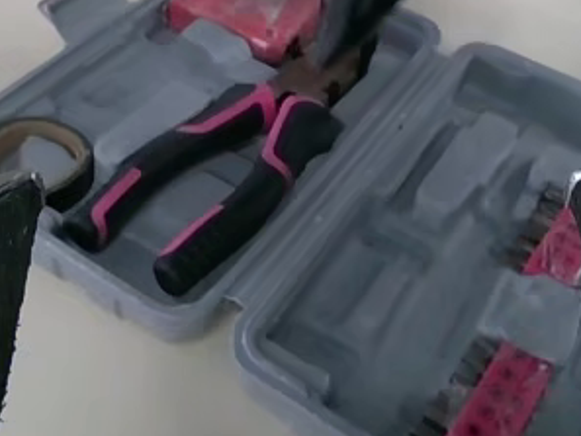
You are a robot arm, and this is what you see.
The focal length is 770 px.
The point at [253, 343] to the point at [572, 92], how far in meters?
0.187 metres
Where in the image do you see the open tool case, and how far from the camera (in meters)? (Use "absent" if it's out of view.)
[452, 178], 0.300 metres
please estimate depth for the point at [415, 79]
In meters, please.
0.328 metres
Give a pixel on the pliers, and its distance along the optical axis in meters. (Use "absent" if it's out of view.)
[249, 214], 0.267 metres
